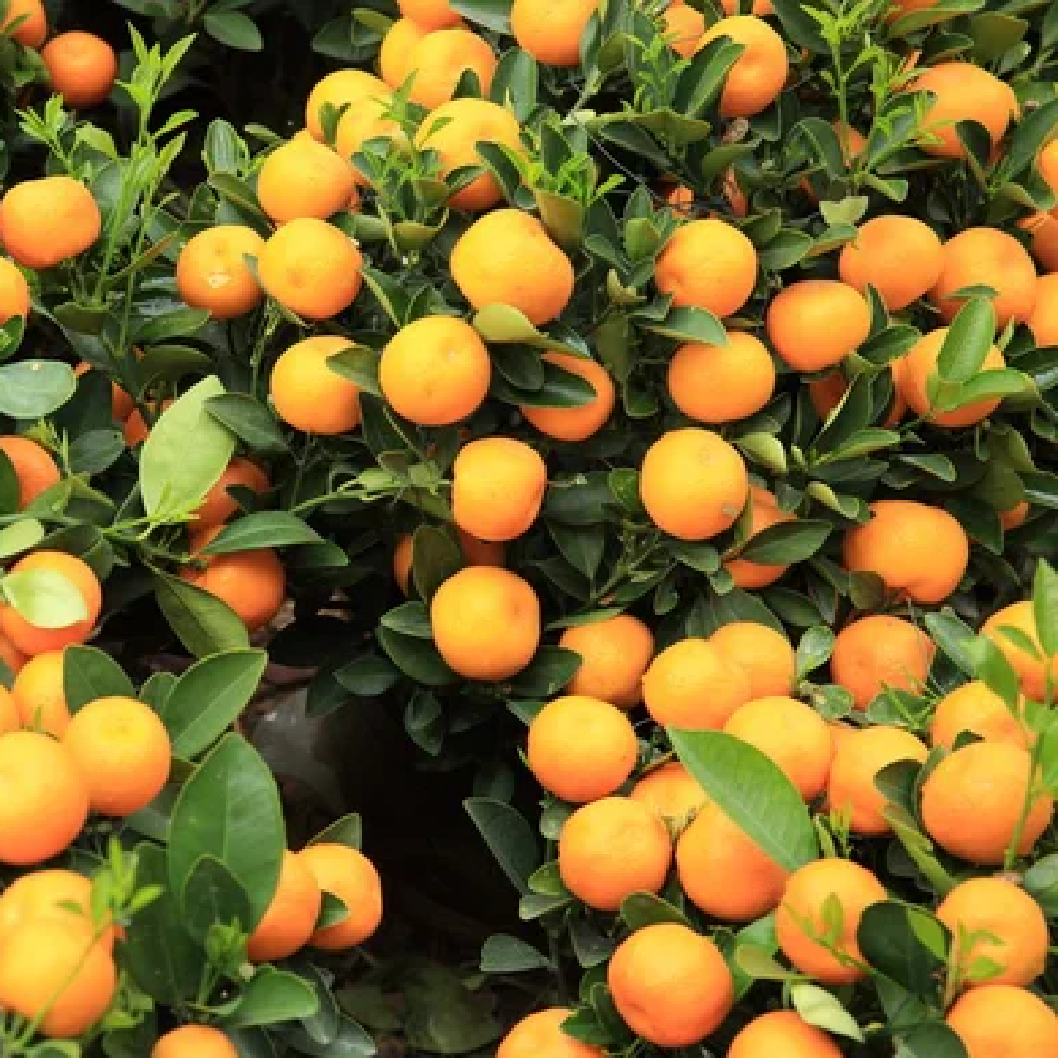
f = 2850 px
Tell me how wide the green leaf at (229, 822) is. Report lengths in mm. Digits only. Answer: 36
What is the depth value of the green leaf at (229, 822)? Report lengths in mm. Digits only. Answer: 901
